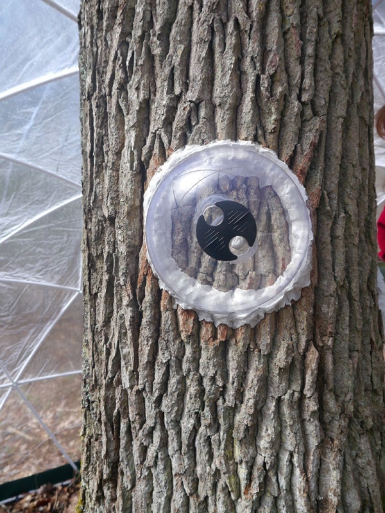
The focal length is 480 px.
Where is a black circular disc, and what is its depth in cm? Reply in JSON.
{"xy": [226, 230], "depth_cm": 67.6}
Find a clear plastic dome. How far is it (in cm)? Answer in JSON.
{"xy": [228, 231], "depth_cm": 67.7}
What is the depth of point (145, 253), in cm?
73.9
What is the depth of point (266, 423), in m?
0.71
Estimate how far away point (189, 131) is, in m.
0.71
